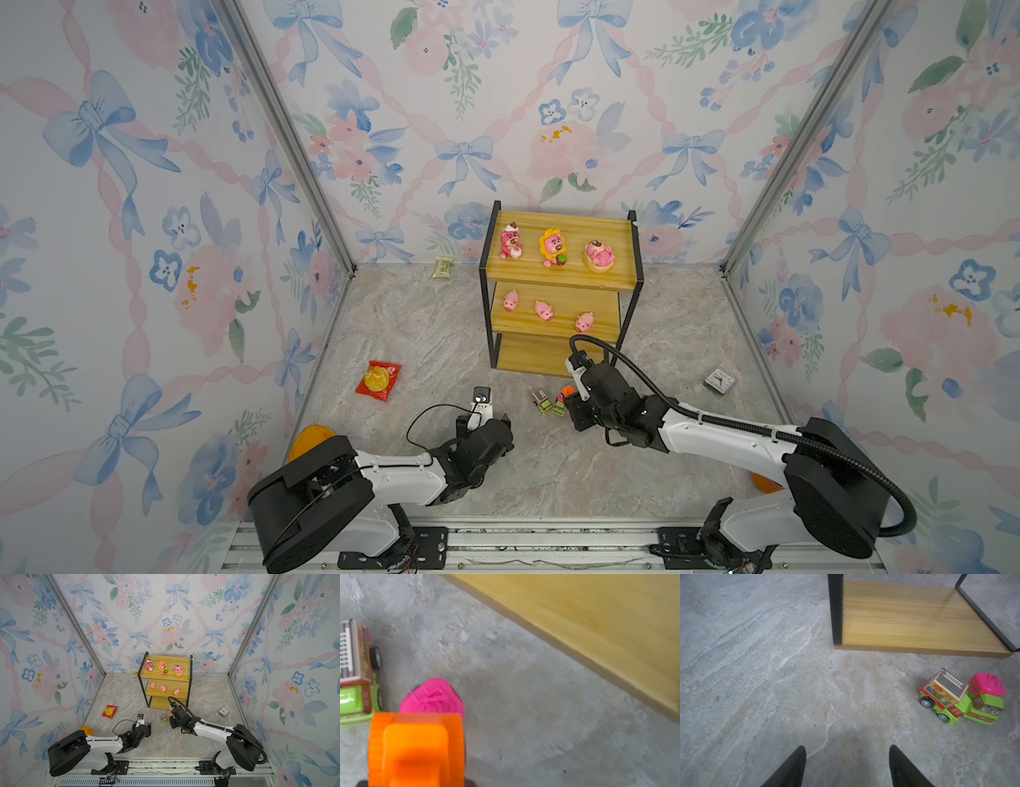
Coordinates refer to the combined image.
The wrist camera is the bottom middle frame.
the orange car at [415, 767] camera range ... 8cm
the surface at [473, 673] distance to camera ... 17cm
the surface at [381, 646] depth from viewpoint ... 16cm
